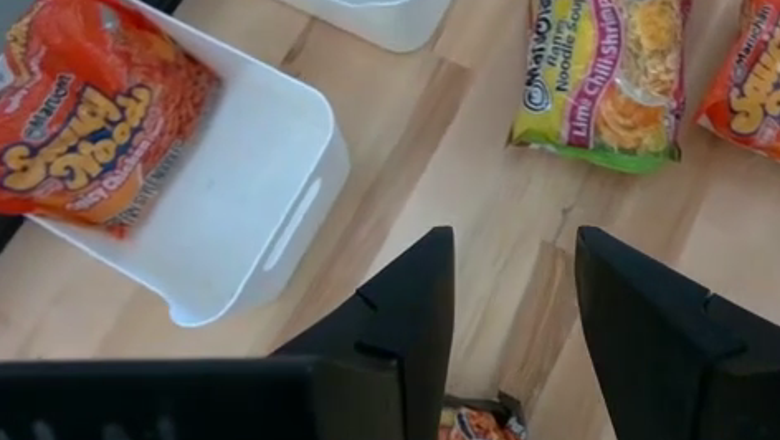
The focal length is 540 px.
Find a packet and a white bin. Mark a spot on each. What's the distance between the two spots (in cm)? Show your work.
Packet: pixel (71, 139), depth ≈ 29.7 cm
White bin: pixel (215, 247), depth ≈ 34.8 cm
Offset across the image ≈ 8.9 cm
Depth offset = 34.8 - 29.7 = 5.1 cm
Total distance = √(offset across the image² + depth offset²) = √(8.9² + 5.1²) = 10.3 cm
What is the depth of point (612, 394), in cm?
8.5
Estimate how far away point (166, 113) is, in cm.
32.8
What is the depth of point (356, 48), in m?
0.39
